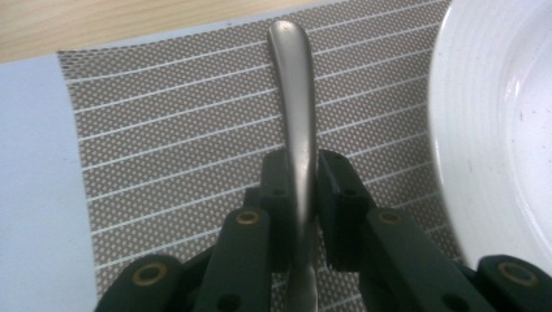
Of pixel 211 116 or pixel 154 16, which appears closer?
pixel 211 116

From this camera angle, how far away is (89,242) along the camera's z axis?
0.102 meters

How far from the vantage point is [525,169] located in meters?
0.109

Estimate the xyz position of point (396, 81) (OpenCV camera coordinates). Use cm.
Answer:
(5.4, -3.4, 12.7)

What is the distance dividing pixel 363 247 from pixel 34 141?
128 millimetres

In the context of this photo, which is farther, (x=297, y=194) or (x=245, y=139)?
(x=245, y=139)

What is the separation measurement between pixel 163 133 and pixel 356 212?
82mm

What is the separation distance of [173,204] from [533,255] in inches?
4.64

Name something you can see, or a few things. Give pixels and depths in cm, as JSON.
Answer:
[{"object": "metal utensil", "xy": [294, 98], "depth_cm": 10.2}, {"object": "striped placemat", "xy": [162, 142], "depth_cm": 11.4}]

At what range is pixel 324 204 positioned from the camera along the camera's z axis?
3.27 inches

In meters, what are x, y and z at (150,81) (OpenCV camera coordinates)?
(-0.054, -0.032, 0.120)

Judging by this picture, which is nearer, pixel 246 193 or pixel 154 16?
pixel 246 193

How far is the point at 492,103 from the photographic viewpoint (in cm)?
9.5

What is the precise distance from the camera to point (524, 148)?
0.112 m

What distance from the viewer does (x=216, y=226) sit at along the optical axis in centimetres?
10.6

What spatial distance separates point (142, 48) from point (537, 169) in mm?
171

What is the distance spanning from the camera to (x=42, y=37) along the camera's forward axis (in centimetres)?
14.6

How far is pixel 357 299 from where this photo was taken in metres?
0.087
